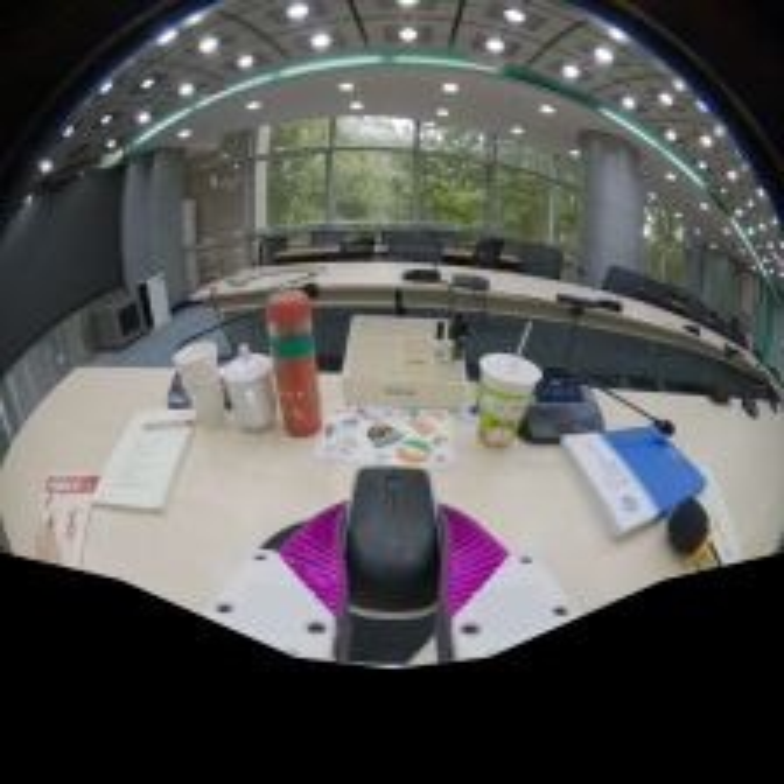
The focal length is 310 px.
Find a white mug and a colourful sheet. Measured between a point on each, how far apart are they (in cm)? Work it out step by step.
White mug: at (250, 390), depth ≈ 42.6 cm
Colourful sheet: at (386, 439), depth ≈ 48.2 cm
Offset across the image ≈ 21.9 cm
Depth offset = 48.2 − 42.6 = 5.6 cm
Straight-line distance = √(offset across the image² + depth offset²) = √(21.9² + 5.6²) = 22.6 cm
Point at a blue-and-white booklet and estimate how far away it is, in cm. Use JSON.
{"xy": [631, 474], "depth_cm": 36.0}
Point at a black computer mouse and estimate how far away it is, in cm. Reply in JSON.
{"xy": [390, 554], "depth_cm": 10.8}
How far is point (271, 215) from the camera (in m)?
4.246
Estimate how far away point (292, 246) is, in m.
4.425
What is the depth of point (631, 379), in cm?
208.4
